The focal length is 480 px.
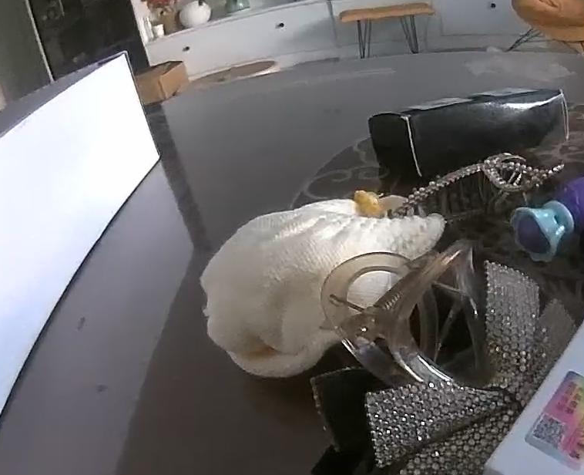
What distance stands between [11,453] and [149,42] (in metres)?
3.23

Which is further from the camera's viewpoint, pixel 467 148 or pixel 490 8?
pixel 490 8

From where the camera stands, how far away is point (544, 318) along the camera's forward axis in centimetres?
12.5

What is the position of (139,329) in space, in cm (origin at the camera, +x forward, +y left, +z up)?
(23.1, 7.9, -4.3)

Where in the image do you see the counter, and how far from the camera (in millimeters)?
(42, 438), 191 millimeters

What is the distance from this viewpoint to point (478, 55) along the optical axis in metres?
0.52

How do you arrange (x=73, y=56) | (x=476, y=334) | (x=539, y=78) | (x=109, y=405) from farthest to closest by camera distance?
(x=73, y=56)
(x=539, y=78)
(x=109, y=405)
(x=476, y=334)

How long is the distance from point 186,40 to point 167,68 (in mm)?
252

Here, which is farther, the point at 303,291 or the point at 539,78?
the point at 539,78

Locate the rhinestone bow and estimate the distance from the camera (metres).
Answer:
(443, 430), 0.111 metres

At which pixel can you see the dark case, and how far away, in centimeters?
(466,129), 25.0 centimeters

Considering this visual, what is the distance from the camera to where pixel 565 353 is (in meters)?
0.11

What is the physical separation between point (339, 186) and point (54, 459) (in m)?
0.22

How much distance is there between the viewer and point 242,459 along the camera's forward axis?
15.4cm

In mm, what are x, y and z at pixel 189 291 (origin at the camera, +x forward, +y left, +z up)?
(245, 54, -26)

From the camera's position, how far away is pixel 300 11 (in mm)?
2660

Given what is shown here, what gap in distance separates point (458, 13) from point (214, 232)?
8.854 ft

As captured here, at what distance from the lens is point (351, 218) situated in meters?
0.19

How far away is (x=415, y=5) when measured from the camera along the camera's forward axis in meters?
2.39

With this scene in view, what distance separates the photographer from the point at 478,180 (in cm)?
22.4
